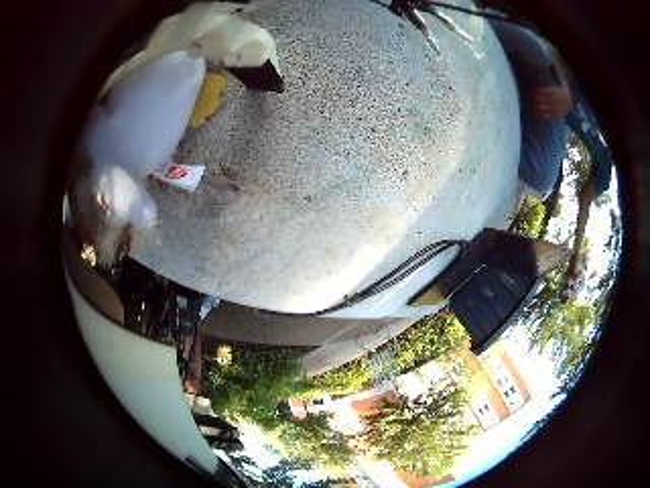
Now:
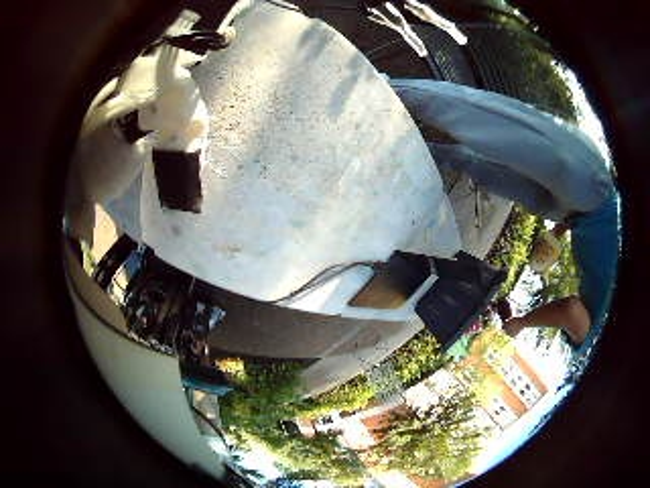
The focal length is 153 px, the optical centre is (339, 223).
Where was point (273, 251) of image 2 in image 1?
[343, 200]
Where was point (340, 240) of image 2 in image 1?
[456, 199]
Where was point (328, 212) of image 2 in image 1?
[464, 132]
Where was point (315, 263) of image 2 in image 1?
[411, 240]
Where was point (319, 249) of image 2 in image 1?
[430, 209]
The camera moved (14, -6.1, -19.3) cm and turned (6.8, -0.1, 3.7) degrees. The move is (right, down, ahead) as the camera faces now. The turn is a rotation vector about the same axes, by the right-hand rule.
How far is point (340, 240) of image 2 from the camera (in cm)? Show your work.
Match in image 1: (456, 199)
Lens distortion: too large to triangulate
Depth ≈ 35.3 cm
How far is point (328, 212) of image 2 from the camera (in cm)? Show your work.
Match in image 1: (464, 132)
Lens distortion: too large to triangulate
Depth ≈ 31.1 cm
